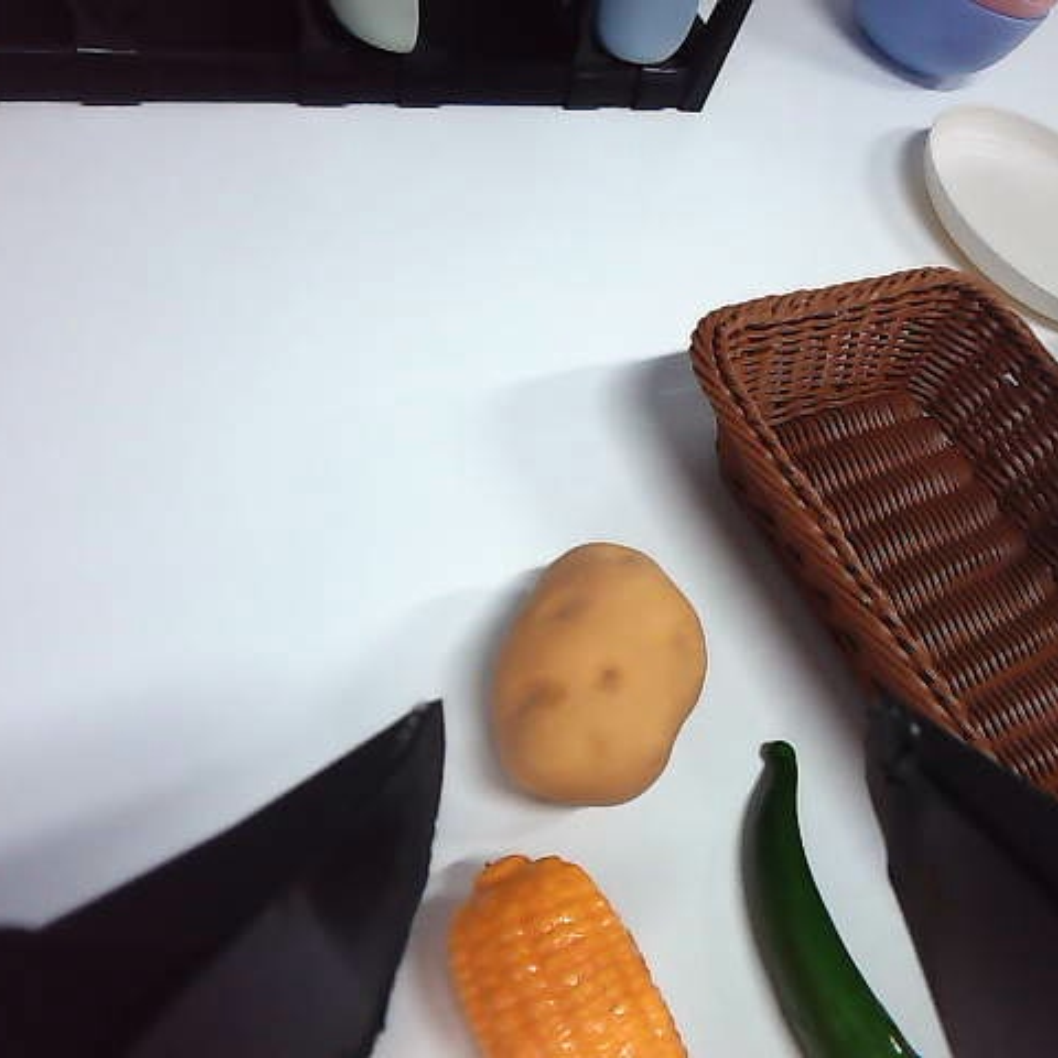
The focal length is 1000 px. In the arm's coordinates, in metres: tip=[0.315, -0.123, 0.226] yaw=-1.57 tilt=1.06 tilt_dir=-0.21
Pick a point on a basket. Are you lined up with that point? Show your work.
Basket: pixel (913, 450)
Where the gripper would land, going straight down: (407, 1045)
Offset right in the image ≈ 0.198 m
Offset up in the image ≈ 0.268 m
Image right, in the arm's axes = (cos(yaw), sin(yaw)) = (cos(-1.57), sin(-1.57)) = (0.001, -1.000)
Image up, in the arm's axes = (-sin(yaw), cos(yaw)) = (1.000, 0.001)
Move = offset right × image right + offset up × image up = 0.198 × (0.001, -1.000) + 0.268 × (1.000, 0.001) = (0.268, -0.198) m
New position = tip + move = (0.315, -0.123) + (0.268, -0.198) = (0.583, -0.321) m
Length of the move = √(0.268² + (-0.198)²) = 0.333 m
Lined up (within 0.02 m)? 0.333 ≥ 0.02, so no
